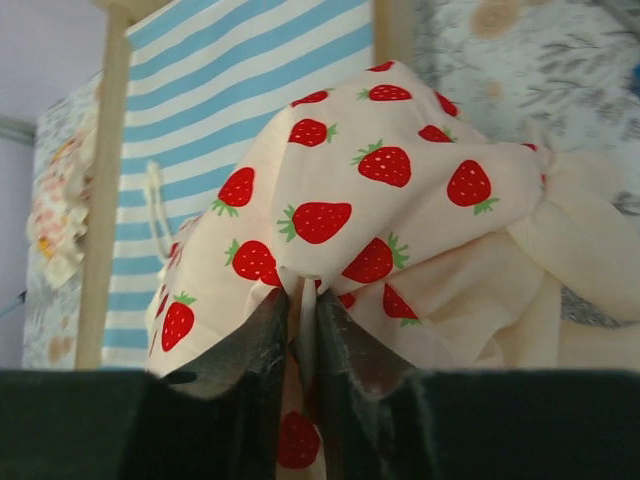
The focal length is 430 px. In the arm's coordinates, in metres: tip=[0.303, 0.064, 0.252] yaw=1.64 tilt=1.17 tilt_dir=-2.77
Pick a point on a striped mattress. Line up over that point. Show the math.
Striped mattress: pixel (232, 57)
Spot straight below the gripper: (483, 317)
Gap right in the image ≈ -0.191 m
Gap up in the image ≈ 0.255 m
Image right, in the arm's axes = (cos(yaw), sin(yaw)) = (cos(1.64), sin(1.64)) = (-0.069, 0.998)
Image up, in the arm's axes = (-sin(yaw), cos(yaw)) = (-0.998, -0.069)
Move = gap right * image right + gap up * image up = -0.191 * (-0.069, 0.998) + 0.255 * (-0.998, -0.069) = (-0.241, -0.208) m
New position = tip + move = (0.303, 0.064) + (-0.241, -0.208) = (0.062, -0.144) m
Length of the move = sqrt((-0.241)^2 + (-0.208)^2) = 0.318 m
Lined up already (within 0.02 m)? 0.318 >= 0.02, so no
